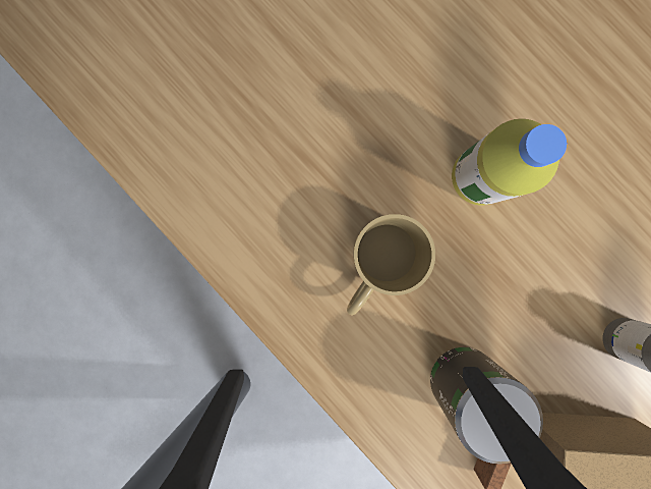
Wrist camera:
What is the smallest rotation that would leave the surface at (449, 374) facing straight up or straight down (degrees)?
about 90 deg

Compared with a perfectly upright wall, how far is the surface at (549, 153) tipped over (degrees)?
about 90 deg

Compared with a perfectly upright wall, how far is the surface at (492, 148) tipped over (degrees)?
about 34 deg

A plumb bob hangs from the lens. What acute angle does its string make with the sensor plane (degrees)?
about 87 deg

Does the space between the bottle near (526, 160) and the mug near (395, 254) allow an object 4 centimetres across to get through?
yes

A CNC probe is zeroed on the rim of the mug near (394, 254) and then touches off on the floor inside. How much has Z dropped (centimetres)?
about 7 centimetres

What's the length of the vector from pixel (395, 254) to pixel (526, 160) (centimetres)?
about 18 centimetres

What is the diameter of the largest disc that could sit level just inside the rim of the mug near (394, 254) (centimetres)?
about 7 centimetres

